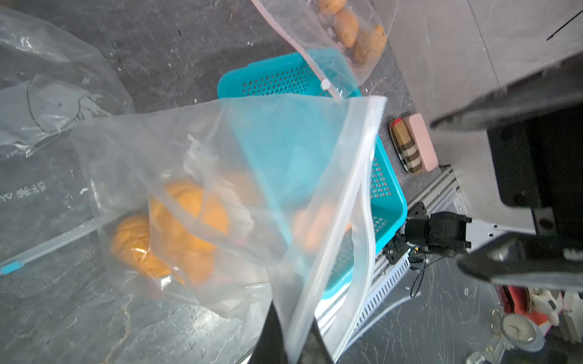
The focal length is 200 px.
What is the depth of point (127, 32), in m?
0.336
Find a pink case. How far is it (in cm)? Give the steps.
Position in the image: (414, 122)
Endpoints: (411, 115), (432, 169)
Span in the image = sqrt((432 - 411)^2 + (169 - 115)^2) = 58 px
Actual span: about 16.1 cm
Distance from the camera = focal length * actual span / span in the image = 200 * 16.1 / 58 = 55.5 cm
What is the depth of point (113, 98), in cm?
31.3
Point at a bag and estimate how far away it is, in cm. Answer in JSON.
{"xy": [61, 87], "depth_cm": 28.4}
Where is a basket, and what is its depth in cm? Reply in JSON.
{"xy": [280, 75], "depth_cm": 35.0}
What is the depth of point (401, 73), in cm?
65.5
